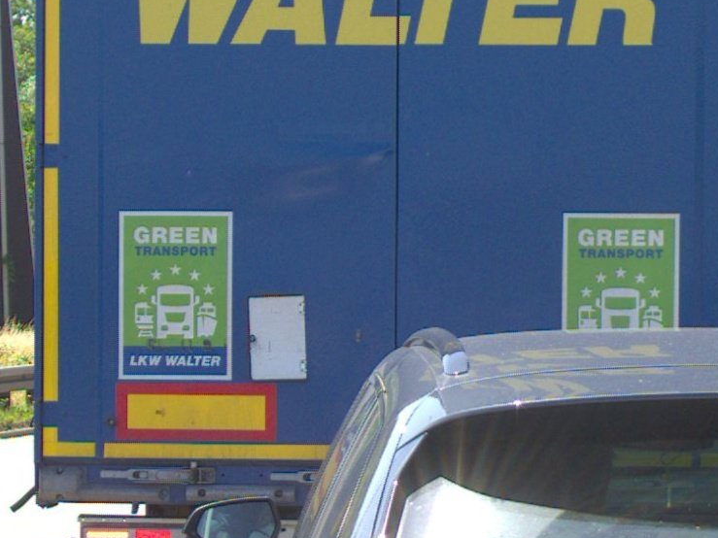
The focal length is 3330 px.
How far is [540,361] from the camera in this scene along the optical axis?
5.81 metres

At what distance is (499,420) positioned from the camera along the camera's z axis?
484 centimetres

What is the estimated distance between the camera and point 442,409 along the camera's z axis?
500 centimetres

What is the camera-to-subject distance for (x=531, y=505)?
4675 mm

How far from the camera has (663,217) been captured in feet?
37.5

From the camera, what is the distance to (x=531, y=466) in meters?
4.66

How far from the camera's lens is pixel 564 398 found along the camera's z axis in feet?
16.6
